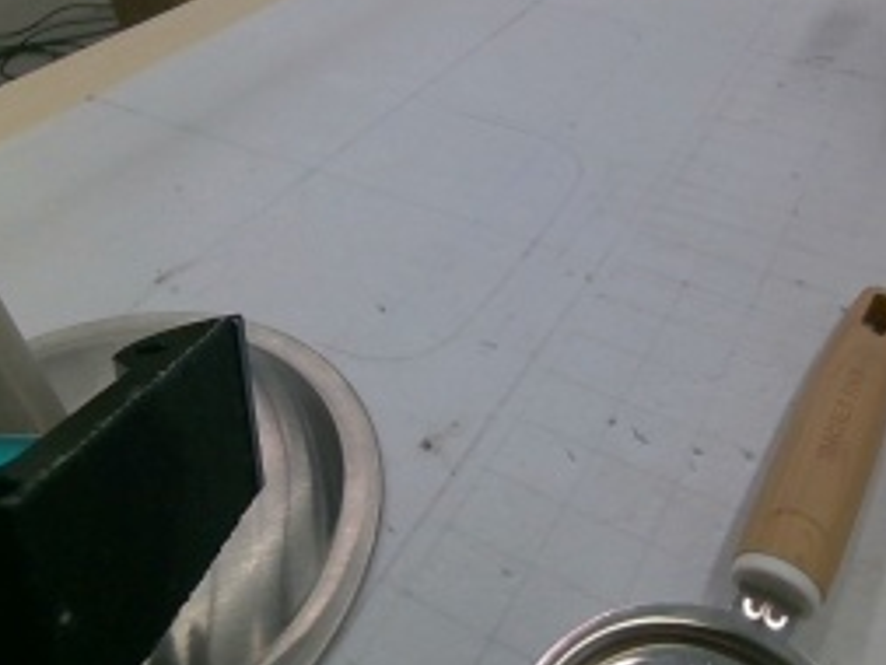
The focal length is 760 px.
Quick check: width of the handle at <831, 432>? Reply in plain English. I'd say 2.4 centimetres.
